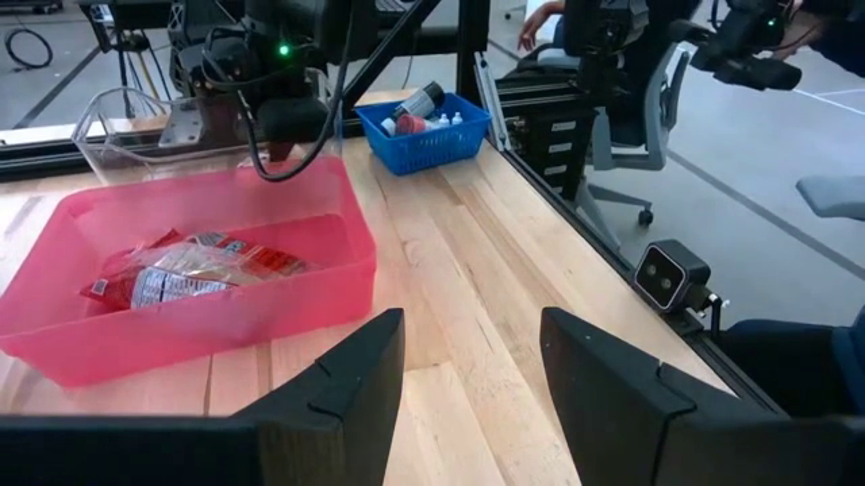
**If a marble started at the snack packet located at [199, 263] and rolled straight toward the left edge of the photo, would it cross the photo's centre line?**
No

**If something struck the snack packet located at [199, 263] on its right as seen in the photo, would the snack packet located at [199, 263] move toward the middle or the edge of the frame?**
The edge

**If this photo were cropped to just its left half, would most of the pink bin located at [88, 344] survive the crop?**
Yes

